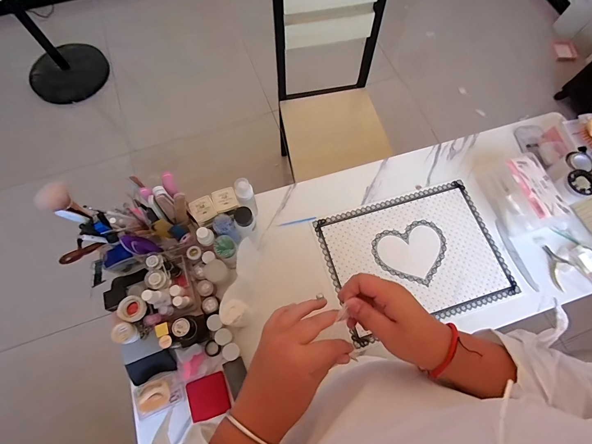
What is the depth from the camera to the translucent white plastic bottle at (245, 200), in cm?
66.1
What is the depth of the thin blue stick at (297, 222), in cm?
72.8
